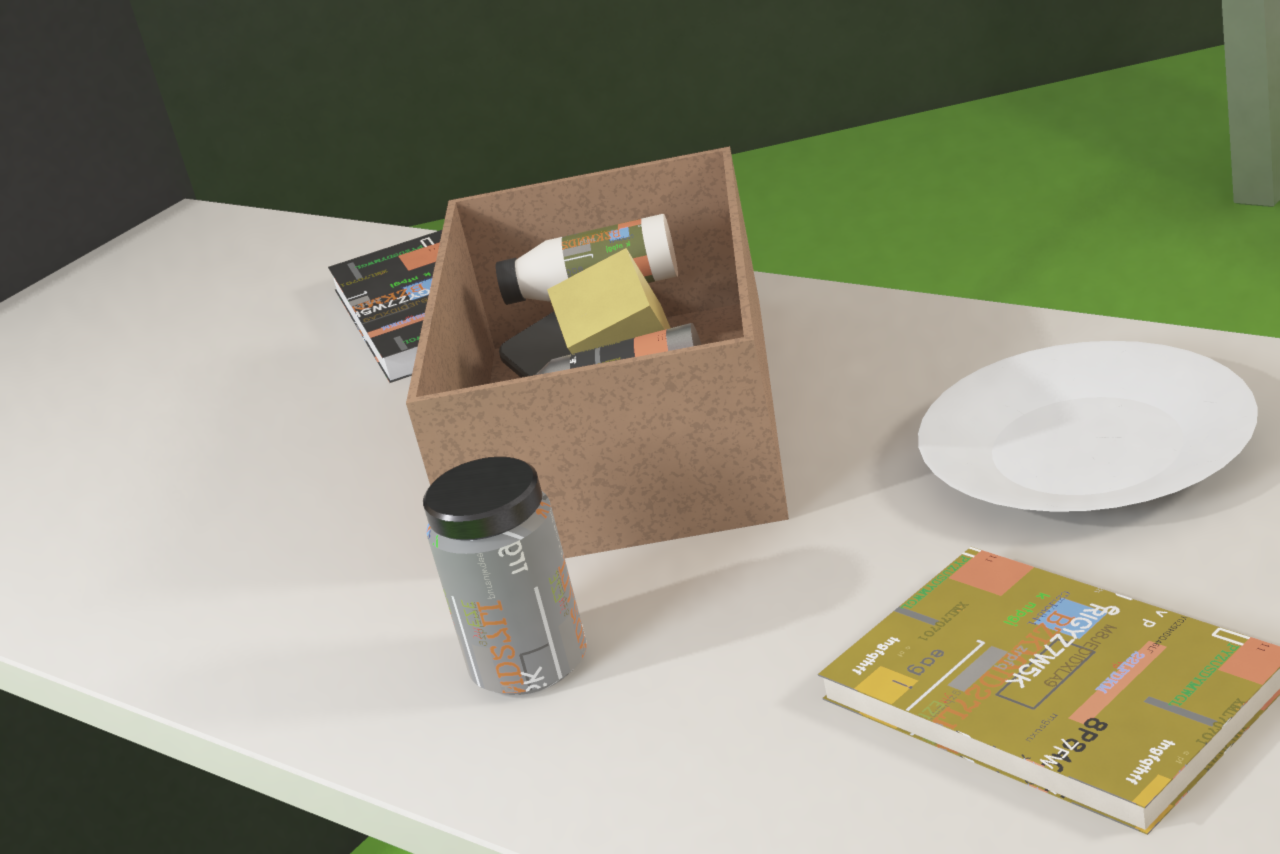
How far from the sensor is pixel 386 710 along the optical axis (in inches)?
41.68

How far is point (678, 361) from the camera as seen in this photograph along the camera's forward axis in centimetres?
109.3

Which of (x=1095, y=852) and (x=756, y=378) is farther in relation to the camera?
(x=756, y=378)

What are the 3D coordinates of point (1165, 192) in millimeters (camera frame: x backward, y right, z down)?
(-3220, 867, -387)

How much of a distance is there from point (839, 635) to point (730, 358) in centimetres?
16.9

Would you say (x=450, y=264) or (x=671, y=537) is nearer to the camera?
(x=671, y=537)

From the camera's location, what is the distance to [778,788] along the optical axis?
93.7cm

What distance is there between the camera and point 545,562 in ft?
3.327

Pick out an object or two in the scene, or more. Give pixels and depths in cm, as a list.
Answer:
- bottle [585, 253]: 129.4 cm
- jar [504, 575]: 100.3 cm

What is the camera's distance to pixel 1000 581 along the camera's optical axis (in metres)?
1.020

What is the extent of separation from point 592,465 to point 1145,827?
39.5cm

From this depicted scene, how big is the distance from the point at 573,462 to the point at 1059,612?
0.295 meters

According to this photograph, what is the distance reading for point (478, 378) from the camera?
1327 millimetres

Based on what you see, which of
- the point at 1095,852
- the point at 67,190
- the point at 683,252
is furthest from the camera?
the point at 67,190

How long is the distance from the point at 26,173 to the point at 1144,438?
1035 millimetres

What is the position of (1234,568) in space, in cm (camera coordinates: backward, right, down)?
(-101.6, 30.9, 7.4)

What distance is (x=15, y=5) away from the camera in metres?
1.676

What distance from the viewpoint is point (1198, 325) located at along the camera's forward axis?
2812 millimetres
